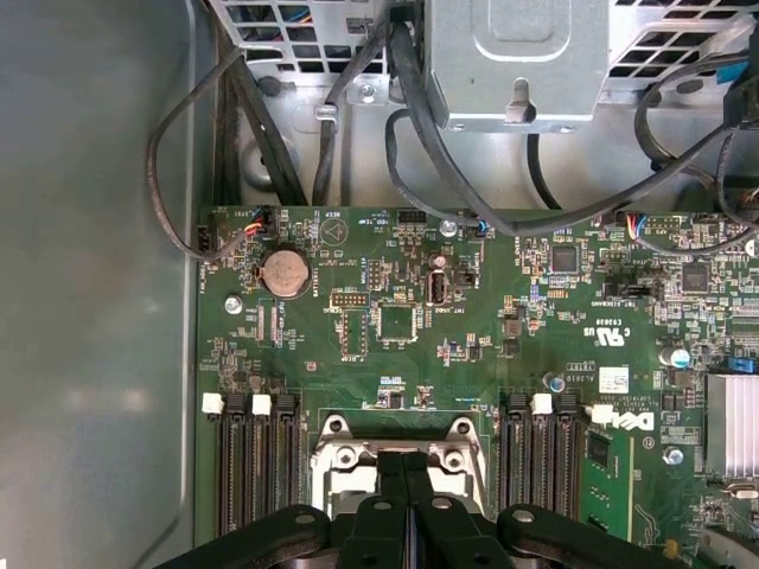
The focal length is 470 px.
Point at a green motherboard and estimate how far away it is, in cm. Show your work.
Position in the image: (399, 323)
Endpoints: (197, 373), (719, 390)
Size in the image = √((719 − 197)² + (390 − 373)²) = 522 px
True size ≈ 22.7 cm
Depth = focal length × true size ÷ size in the image = 470 × 22.7 ÷ 522 = 20.4 cm
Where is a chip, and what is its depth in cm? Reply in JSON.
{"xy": [562, 254], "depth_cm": 20.7}
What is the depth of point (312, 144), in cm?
22.7
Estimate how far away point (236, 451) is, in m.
0.205
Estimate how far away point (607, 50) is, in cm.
12.6
